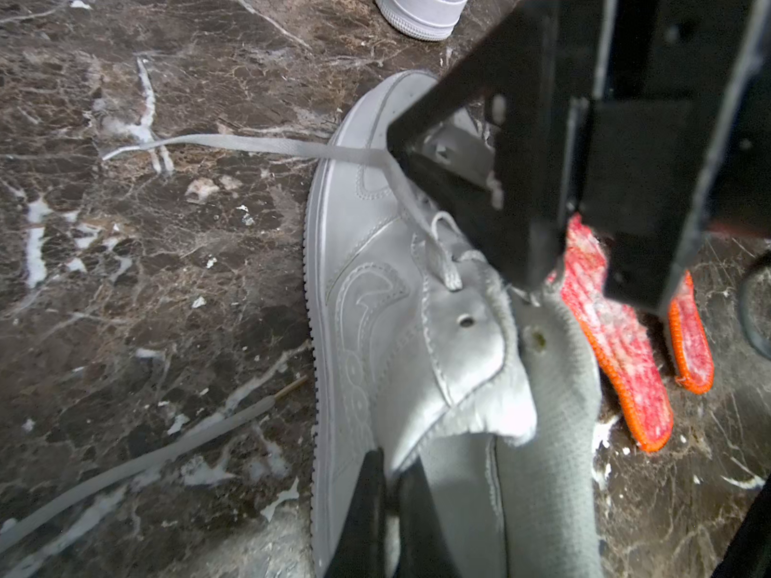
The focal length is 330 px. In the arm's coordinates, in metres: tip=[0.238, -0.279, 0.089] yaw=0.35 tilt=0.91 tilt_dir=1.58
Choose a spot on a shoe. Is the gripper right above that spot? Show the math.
Shoe: at (436, 25)
Going straight down, the gripper lands at: (325, 445)
Gap right in the picture ≈ 0.068 m
Gap up in the picture ≈ 0.291 m
Picture right, in the arm's axes = (cos(yaw), sin(yaw)) = (cos(0.35), sin(0.35)) = (0.939, 0.343)
Picture up, in the arm's axes = (-sin(yaw), cos(yaw)) = (-0.343, 0.939)
Move = gap right × picture right + gap up × picture up = 0.068 × (0.939, 0.343) + 0.291 × (-0.343, 0.939) = (-0.036, 0.297) m
Goal = tip + move = (0.238, -0.279) + (-0.036, 0.297) = (0.202, 0.018) m
Distance to move = √((-0.036)² + 0.297²) = 0.299 m
Lined up (within 0.02 m)? 0.299 ≥ 0.02, so no
